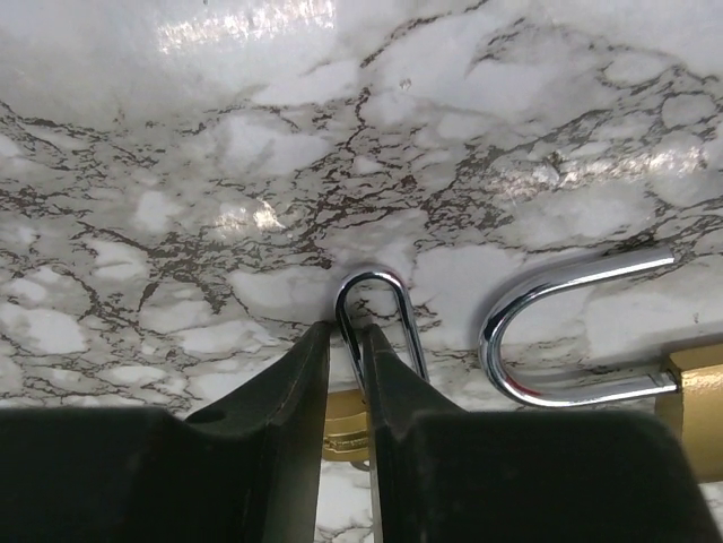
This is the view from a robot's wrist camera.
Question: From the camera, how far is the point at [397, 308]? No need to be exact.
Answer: 146mm

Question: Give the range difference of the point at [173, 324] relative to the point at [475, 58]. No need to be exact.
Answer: 49mm

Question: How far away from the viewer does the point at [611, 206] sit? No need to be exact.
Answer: 124mm

